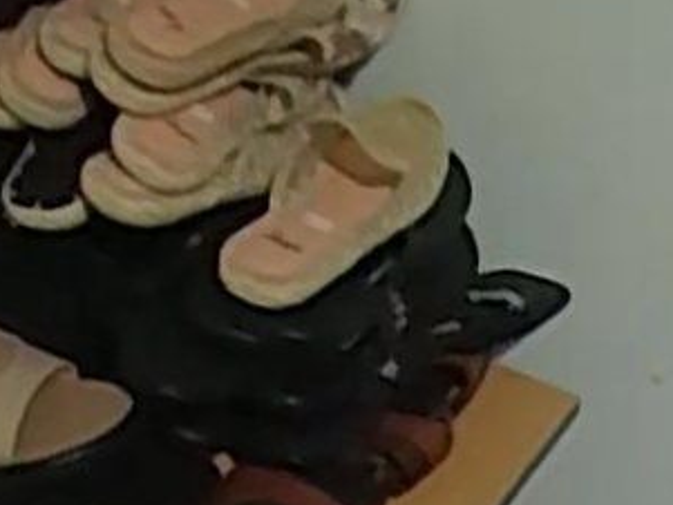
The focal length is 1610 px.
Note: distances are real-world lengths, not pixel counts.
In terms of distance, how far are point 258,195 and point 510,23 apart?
0.218m

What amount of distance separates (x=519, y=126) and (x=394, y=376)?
0.701 feet

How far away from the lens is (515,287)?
3.876 ft

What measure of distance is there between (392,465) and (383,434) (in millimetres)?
21

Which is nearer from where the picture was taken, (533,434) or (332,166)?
(332,166)

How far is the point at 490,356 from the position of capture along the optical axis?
1151mm

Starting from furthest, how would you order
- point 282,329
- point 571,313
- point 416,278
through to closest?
point 571,313, point 416,278, point 282,329

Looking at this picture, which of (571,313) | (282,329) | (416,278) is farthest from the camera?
(571,313)

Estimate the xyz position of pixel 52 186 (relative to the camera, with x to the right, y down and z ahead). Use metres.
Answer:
(-0.177, -0.041, 1.003)

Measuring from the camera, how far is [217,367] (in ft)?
3.173

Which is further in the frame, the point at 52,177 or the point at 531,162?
the point at 531,162

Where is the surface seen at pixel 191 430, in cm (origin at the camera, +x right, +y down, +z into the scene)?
(-9.2, 11.2, 102.3)

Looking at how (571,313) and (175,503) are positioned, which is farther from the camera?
(571,313)

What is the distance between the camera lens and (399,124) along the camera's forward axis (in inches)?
41.87

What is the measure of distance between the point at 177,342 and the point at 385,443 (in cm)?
16.0

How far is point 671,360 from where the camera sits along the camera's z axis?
3.921ft

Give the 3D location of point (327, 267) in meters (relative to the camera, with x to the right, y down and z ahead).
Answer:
(-0.005, 0.009, 0.950)

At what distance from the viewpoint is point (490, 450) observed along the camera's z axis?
3.701ft

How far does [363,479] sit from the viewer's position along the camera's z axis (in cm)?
104.8

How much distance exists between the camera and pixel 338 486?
105.2 centimetres

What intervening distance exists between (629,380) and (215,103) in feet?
1.371

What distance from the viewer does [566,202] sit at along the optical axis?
1.174 m

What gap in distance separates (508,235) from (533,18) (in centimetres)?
20.1
